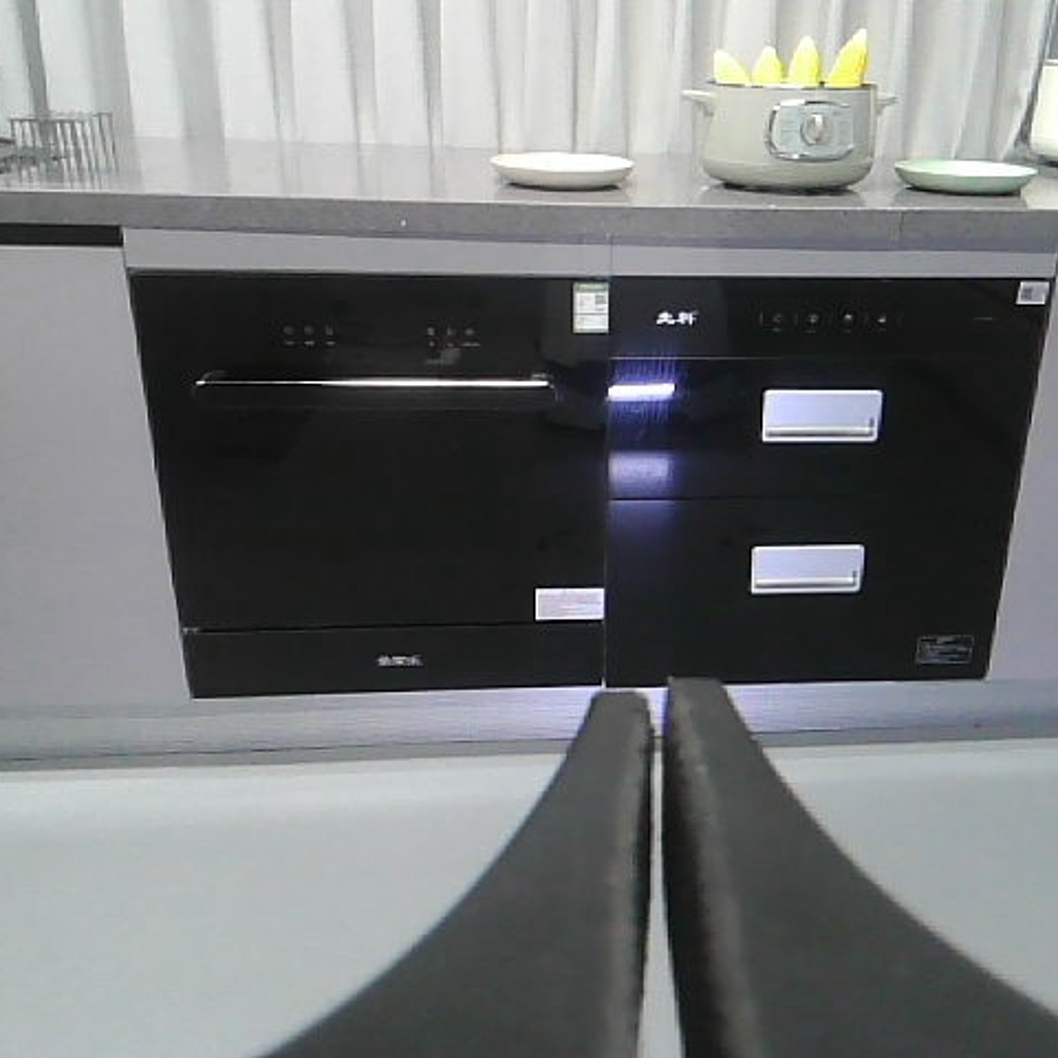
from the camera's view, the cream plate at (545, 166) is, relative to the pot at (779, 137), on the left.
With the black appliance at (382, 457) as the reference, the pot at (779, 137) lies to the right in the picture.
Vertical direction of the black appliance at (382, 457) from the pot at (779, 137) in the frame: down
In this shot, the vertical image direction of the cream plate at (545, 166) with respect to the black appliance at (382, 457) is up.
